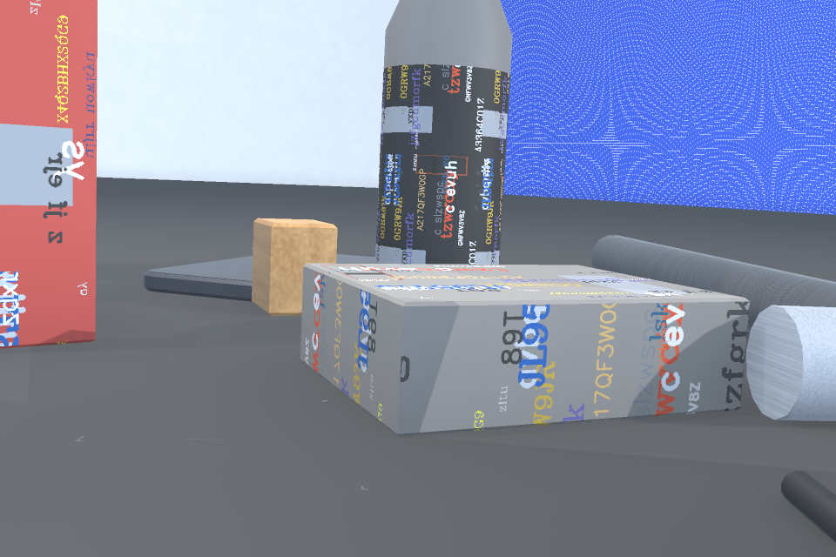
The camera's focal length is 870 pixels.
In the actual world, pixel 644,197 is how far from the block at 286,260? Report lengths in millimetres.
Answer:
3229
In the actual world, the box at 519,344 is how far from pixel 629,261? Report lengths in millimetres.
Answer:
266
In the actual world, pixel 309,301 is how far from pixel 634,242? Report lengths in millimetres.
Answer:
260
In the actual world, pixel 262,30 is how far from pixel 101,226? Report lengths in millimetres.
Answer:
3134
